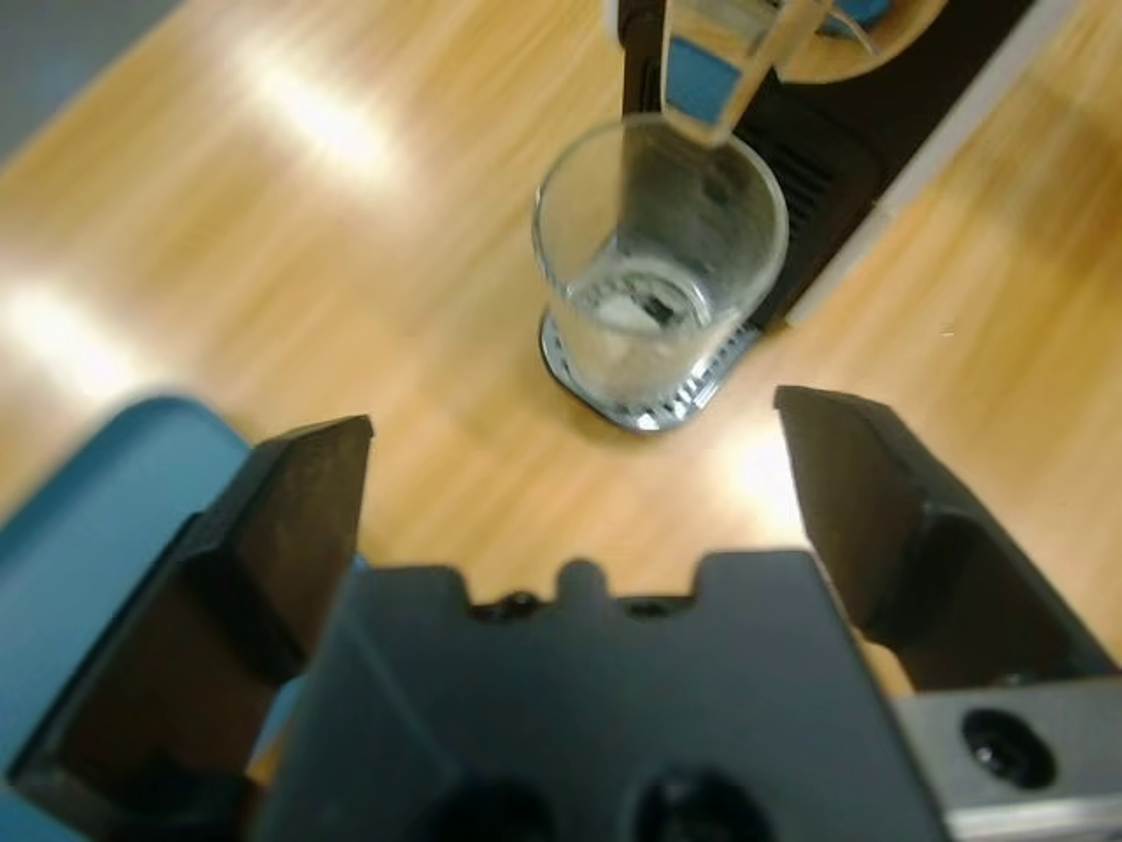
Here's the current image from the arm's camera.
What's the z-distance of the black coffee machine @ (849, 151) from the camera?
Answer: 137 mm, roughly.
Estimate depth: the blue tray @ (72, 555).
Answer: Its depth is about 240 mm.
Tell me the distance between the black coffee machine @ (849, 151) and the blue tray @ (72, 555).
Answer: About 349 mm.
